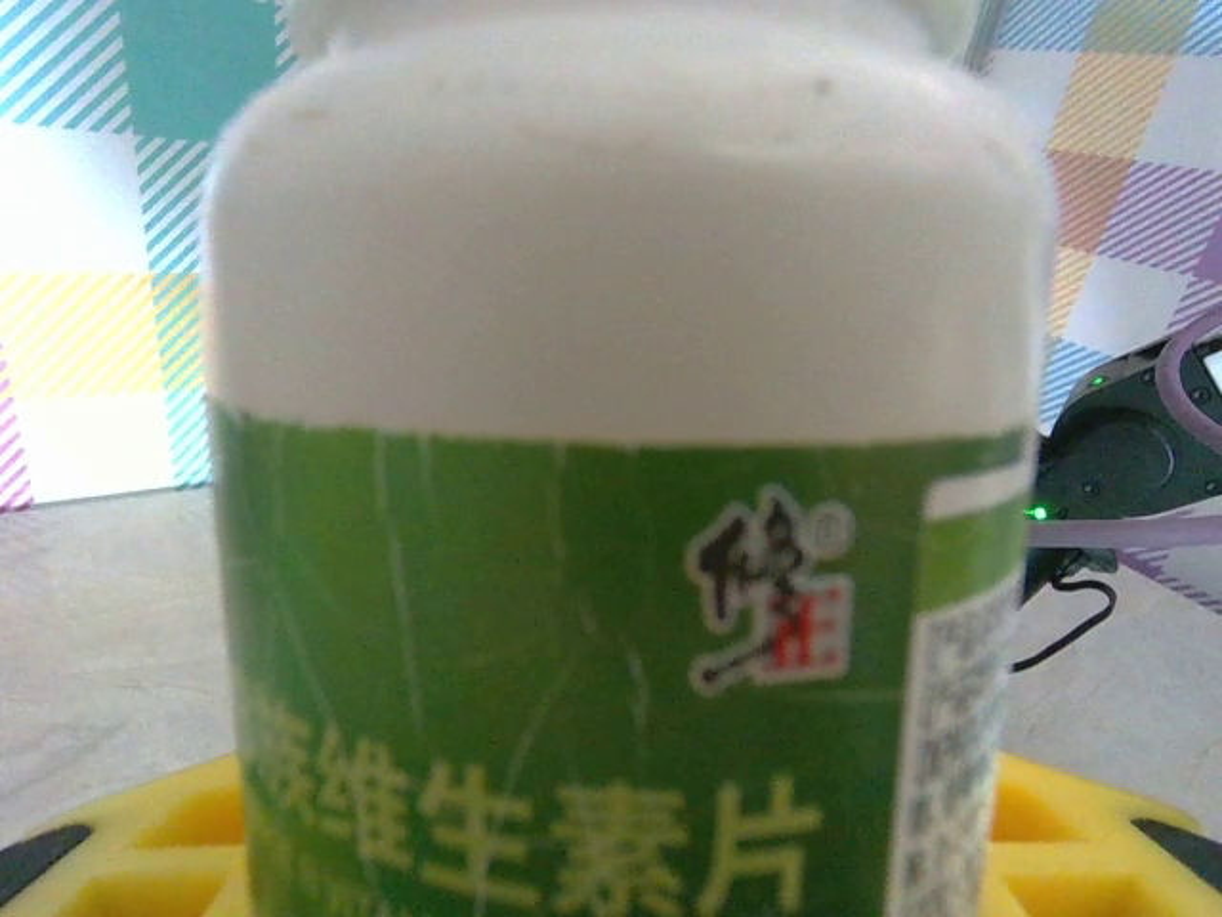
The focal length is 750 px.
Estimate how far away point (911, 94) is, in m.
0.047
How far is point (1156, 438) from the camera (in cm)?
29.9
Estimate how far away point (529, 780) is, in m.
0.046
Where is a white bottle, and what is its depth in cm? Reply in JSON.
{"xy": [631, 287], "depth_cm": 4.4}
